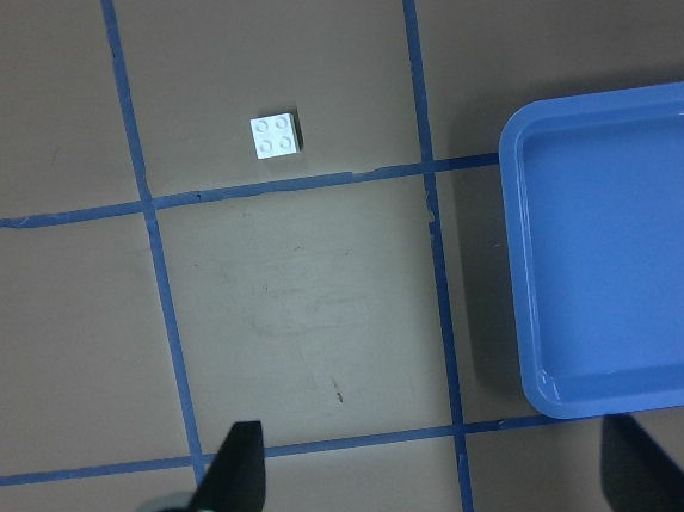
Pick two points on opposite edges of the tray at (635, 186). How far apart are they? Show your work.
Physical size ≈ 26.4 cm
Opposite edges: (628, 89), (660, 406)
Size in the image = sqrt((660 - 628)^2 + (406 - 89)^2) = 319 px
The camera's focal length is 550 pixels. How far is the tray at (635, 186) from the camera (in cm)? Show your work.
Distance from the camera = focal length * physical size / size in the image = 550 * 26.4 / 319 = 45.5 cm
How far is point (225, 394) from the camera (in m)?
0.50
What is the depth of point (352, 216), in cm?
47.2
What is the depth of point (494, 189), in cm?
46.7
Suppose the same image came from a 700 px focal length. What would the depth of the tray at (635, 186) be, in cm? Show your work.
Distance from the camera = focal length * physical size / size in the image = 700 * 26.4 / 319 = 57.9 cm
